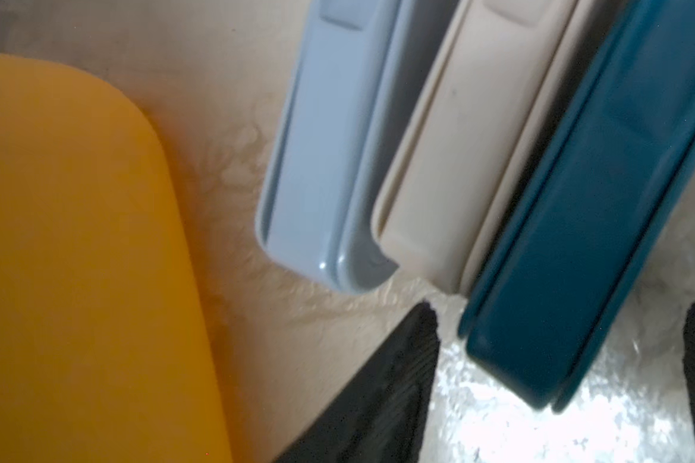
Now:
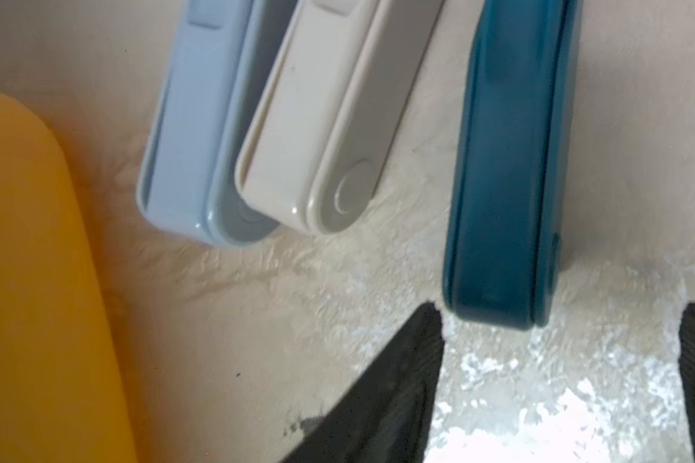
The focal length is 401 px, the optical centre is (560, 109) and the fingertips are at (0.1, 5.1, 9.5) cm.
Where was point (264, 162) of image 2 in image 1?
[410, 208]
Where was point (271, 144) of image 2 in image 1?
[418, 188]
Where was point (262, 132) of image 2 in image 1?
[407, 172]
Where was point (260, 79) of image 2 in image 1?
[407, 97]
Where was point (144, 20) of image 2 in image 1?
out of view
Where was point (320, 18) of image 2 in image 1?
[494, 26]
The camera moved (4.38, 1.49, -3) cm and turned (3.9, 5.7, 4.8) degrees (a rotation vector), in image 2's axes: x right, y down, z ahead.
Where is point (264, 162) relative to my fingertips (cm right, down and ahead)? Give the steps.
Same point in image 1: (410, 208)
Lens distortion: small
With the camera's turn undone = (410, 208) rotated by (-3.9, -5.7, -4.8) degrees = (370, 257)
Shift in x = 370 - 264 = 106 px
Pixels from centre = 370 - 560 = -190 px
Depth = (focal length * move right - pixels from centre * move ahead) / shift = (401 * 4.38 - (-190) * (-3)) / 106 = (1756.38 - 570) / 106 = 1186.38 / 106 = 11.2 cm
Right of the camera = (x - centre x) * depth / focal length = (264 - 560) * 11.2 / 401 = -8.3 cm
Down from the camera = (y - centre y) * depth / focal length = (162 - 109) * 11.2 / 401 = 1.5 cm
From the fingertips = (right, down, depth) - fingertips = (-8.3, 1.5, 11.2) - (0.1, 5.1, 9.5) = (-8.4, -3.6, 1.7) cm
Would closing now pinch that exact spot? no
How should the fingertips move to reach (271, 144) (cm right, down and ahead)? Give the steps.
Same point in image 1: (418, 188)
Lens distortion: small
With the camera's turn undone = (418, 188) rotated by (-3.9, -5.7, -4.8) degrees = (377, 235)
Shift in x = 377 - 271 = 106 px
Pixels from centre = 377 - 560 = -183 px
Depth = (focal length * move right - pixels from centre * move ahead) / shift = (401 * 4.38 - (-183) * (-3)) / 106 = (1756.38 - 549) / 106 = 1207.38 / 106 = 11.4 cm
Right of the camera = (x - centre x) * depth / focal length = (271 - 560) * 11.4 / 401 = -8.2 cm
Down from the camera = (y - centre y) * depth / focal length = (144 - 109) * 11.4 / 401 = 1.0 cm
From the fingertips = (right, down, depth) - fingertips = (-8.2, 1.0, 11.4) - (0.1, 5.1, 9.5) = (-8.3, -4.1, 1.9) cm
Would closing now pinch that exact spot? no
